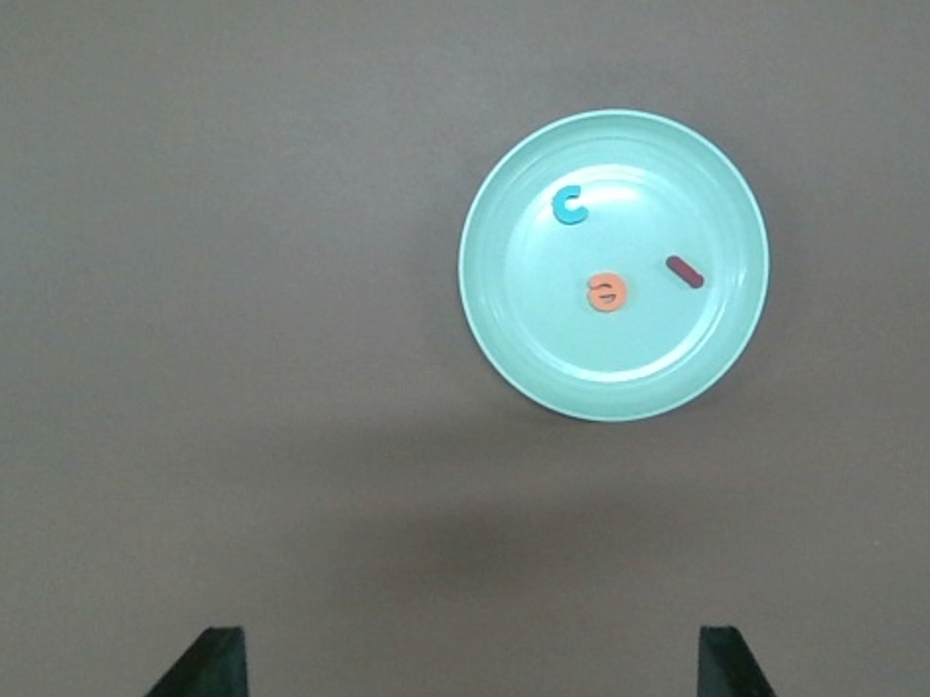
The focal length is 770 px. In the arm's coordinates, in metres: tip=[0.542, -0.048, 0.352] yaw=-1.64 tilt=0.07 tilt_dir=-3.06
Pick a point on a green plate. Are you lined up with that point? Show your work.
Green plate: pixel (634, 358)
Going straight down, the gripper lands at: (502, 372)
Error right in the image: about 0.088 m
Error up in the image: about 0.004 m
Image right, in the arm's axes = (cos(yaw), sin(yaw)) = (cos(-1.64), sin(-1.64)) = (-0.069, -0.998)
Image up, in the arm's axes = (-sin(yaw), cos(yaw)) = (0.998, -0.069)
Move = error right * image right + error up * image up = 0.088 * (-0.069, -0.998) + 0.004 * (0.998, -0.069) = (-0.002, -0.088) m
New position = tip + move = (0.542, -0.048) + (-0.002, -0.088) = (0.540, -0.136) m
Distance to move = sqrt((-0.002)^2 + (-0.088)^2) = 0.088 m
Lined up (within 0.02 m)? 0.088 >= 0.02, so no
